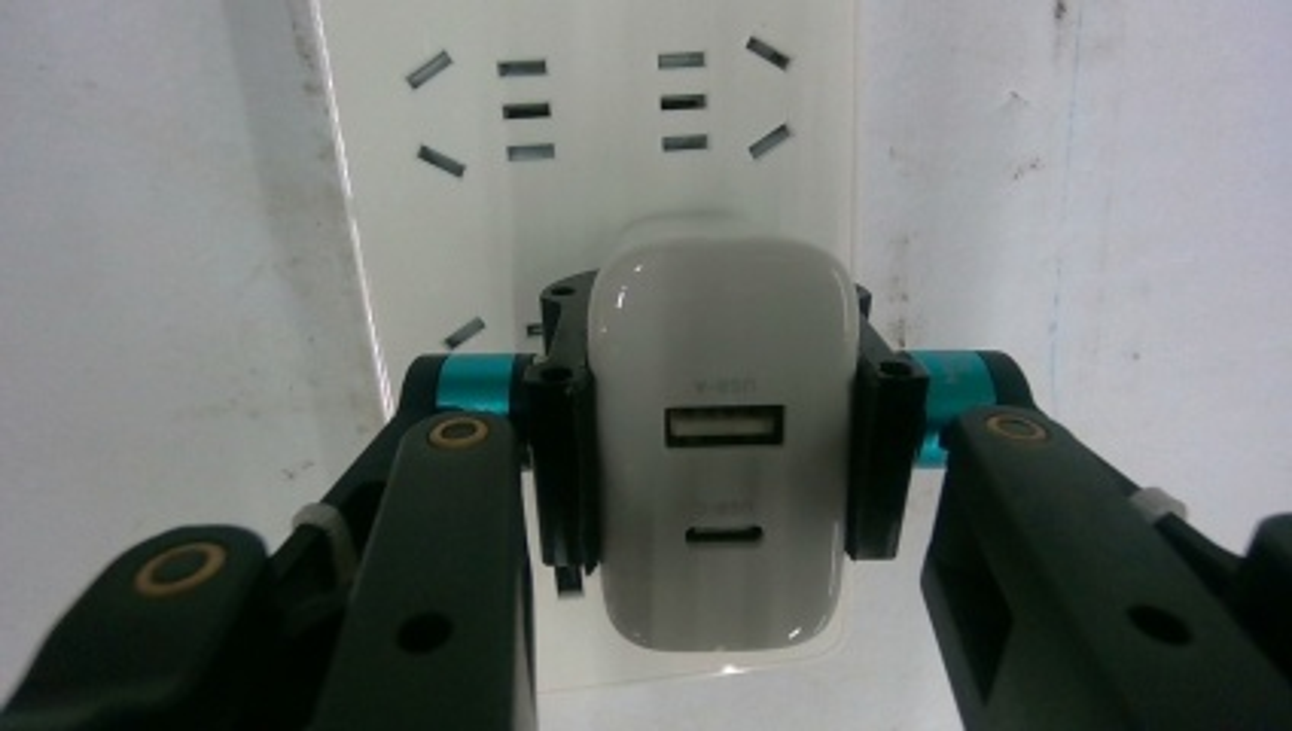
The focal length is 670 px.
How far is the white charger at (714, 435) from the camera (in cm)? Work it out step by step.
Actual span ~ 2.9 cm
Edge pixels: (598, 435), (845, 435)
Span in the image = 845 - 598 = 247 px
Depth = focal length * actual span / span in the image = 670 * 2.9 / 247 = 7.9 cm
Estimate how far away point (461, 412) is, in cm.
7.2
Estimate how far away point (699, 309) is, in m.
0.076
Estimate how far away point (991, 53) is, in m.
0.139
